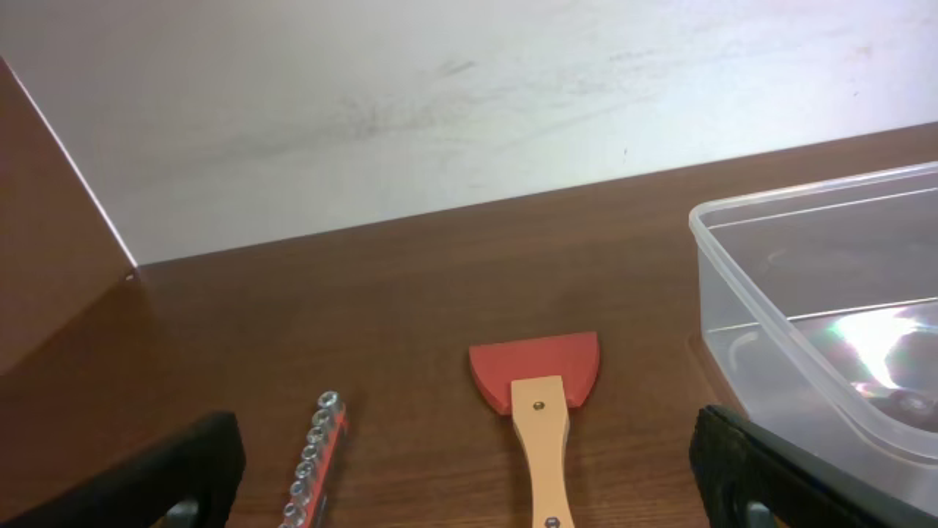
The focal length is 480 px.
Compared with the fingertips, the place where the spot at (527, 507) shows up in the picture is lower.
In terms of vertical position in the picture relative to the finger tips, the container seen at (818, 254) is further up.
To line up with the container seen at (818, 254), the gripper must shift right.
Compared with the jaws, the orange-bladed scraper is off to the right.
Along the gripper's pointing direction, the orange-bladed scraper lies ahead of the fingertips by 0.193 metres.
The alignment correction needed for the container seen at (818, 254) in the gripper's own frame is 0.226 metres right and 0.056 metres down.
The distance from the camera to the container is 0.305 metres.
